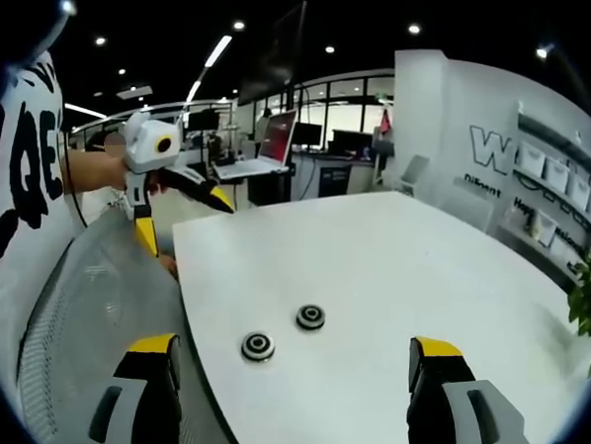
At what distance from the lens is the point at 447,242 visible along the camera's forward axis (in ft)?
1.923

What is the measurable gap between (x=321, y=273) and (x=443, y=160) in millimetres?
2133

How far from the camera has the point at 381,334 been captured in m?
0.271

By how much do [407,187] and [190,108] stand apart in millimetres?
4513

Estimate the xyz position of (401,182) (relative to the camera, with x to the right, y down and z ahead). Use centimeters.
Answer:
(118.9, -45.9, 211.1)

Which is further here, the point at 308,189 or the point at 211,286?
the point at 308,189

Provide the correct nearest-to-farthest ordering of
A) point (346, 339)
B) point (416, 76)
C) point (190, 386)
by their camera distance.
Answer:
point (190, 386) → point (346, 339) → point (416, 76)

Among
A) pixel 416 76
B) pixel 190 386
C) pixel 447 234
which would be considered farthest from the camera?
pixel 416 76

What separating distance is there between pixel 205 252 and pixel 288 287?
0.212 meters

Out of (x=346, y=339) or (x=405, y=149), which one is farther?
(x=405, y=149)

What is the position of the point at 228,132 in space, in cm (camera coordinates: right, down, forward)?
(-128.9, -176.7, 366.9)

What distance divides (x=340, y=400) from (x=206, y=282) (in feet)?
0.981

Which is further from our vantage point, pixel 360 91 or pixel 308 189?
pixel 360 91

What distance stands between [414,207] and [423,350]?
1009 millimetres

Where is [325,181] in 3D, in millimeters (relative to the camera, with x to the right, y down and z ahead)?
(325, -441, 2226)

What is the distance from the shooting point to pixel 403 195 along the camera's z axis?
110.4cm

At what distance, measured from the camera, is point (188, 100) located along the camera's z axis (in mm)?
3625

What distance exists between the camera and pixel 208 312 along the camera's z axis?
288 millimetres

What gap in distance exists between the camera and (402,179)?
210.9 cm

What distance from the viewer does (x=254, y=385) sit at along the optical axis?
192mm

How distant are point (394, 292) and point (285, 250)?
0.840 feet

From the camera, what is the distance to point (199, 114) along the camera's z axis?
2.674 m

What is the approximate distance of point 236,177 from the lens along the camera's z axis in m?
0.719
